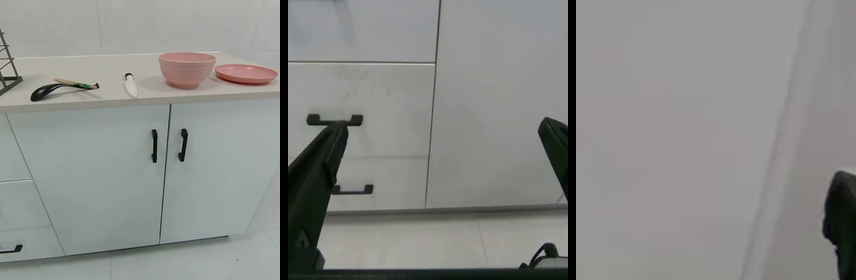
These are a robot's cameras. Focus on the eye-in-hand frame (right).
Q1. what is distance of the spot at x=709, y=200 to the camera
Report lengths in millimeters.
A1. 589 millimeters

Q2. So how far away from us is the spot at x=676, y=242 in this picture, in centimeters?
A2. 60.4 centimeters

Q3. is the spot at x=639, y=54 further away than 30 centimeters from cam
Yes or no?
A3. yes

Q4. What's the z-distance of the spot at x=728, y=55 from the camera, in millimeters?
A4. 526 millimeters

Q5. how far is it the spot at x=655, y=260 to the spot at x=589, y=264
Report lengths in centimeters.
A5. 6.8 centimeters

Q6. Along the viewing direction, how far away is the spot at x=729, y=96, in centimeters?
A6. 54.4 centimeters

